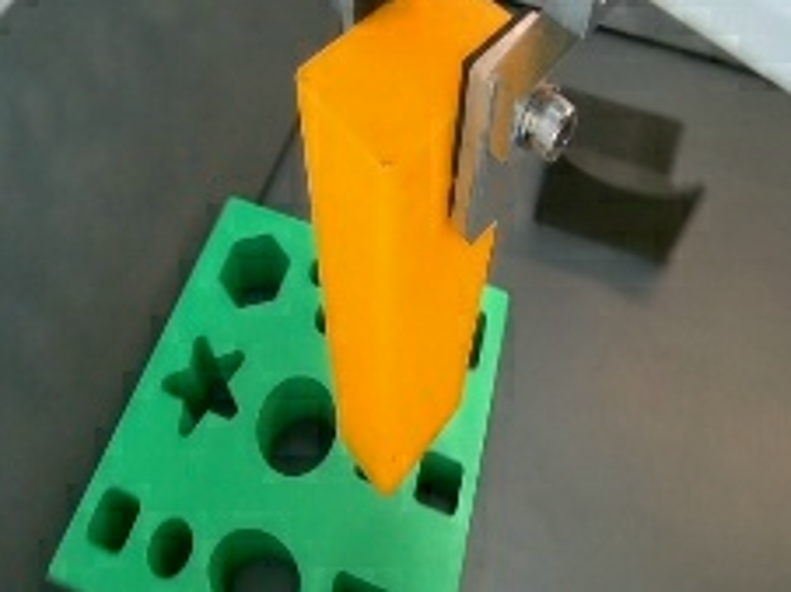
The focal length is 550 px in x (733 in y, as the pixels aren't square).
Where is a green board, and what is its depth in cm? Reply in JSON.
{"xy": [222, 516], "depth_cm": 33.3}
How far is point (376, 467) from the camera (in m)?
0.212
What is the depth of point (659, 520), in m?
0.383
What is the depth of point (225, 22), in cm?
51.2
